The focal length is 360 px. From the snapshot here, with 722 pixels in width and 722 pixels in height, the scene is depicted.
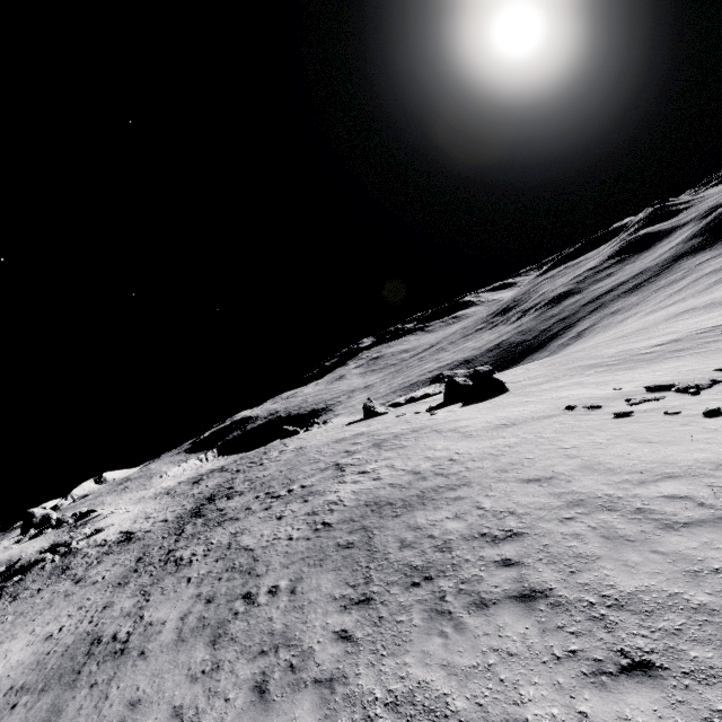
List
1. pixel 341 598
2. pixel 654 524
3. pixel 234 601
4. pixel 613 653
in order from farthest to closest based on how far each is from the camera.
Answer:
pixel 234 601 > pixel 341 598 > pixel 654 524 > pixel 613 653

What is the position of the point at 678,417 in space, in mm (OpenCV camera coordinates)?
(11793, 2116, 13406)

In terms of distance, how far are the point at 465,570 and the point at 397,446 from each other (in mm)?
13997

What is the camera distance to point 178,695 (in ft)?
28.7

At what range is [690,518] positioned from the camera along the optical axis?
747 cm

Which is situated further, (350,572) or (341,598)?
(350,572)

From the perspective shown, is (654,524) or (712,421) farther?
(712,421)

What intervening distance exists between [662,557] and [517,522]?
130 inches

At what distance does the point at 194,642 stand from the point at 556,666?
1027 cm

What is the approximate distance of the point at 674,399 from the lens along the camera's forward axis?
1641cm

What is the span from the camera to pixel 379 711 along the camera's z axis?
238 inches

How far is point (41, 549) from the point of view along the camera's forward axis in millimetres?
37156

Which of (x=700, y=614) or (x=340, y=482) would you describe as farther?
(x=340, y=482)

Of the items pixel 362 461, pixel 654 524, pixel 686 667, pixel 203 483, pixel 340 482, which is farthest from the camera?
pixel 203 483

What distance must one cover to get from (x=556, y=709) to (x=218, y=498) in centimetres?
3198

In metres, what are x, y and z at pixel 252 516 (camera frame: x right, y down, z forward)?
(-6.43, 9.16, 21.33)

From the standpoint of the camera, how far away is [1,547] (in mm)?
41000

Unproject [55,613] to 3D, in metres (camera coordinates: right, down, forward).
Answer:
(-17.94, 14.82, 21.22)

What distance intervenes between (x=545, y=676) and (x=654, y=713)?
1366 millimetres

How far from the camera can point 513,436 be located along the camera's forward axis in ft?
55.9

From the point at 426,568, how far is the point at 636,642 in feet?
15.7

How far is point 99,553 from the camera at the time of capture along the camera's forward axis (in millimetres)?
32281

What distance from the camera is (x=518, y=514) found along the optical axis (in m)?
9.95
